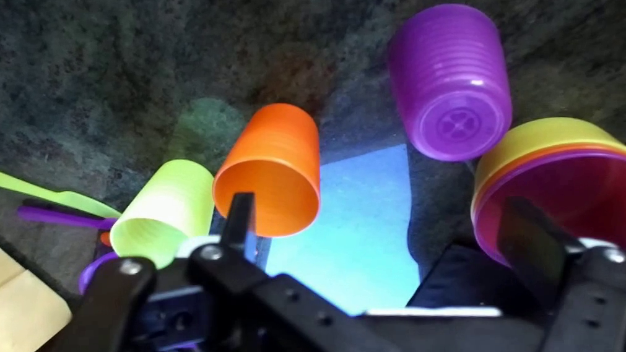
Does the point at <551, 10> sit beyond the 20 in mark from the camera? No.
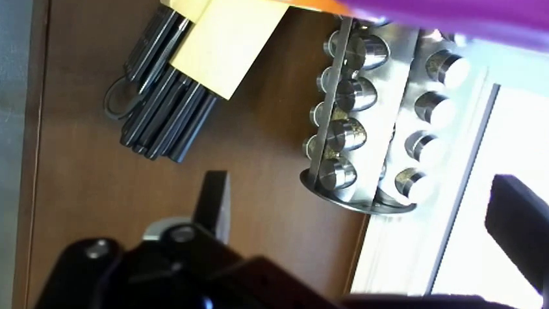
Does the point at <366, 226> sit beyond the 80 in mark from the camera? No.
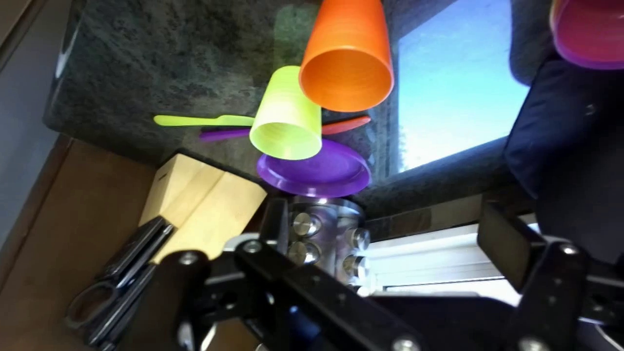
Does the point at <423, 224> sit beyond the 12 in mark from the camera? Yes.
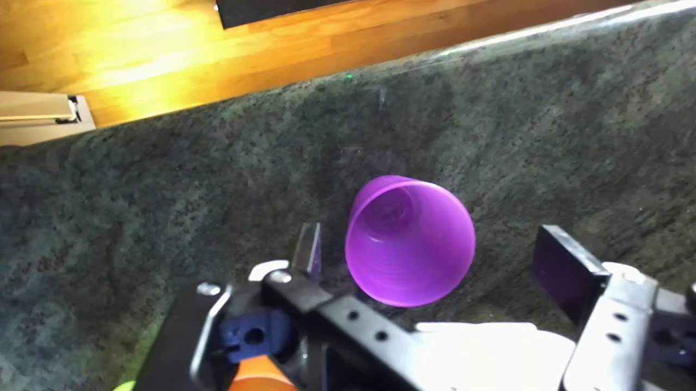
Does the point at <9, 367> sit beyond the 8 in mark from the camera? Yes.
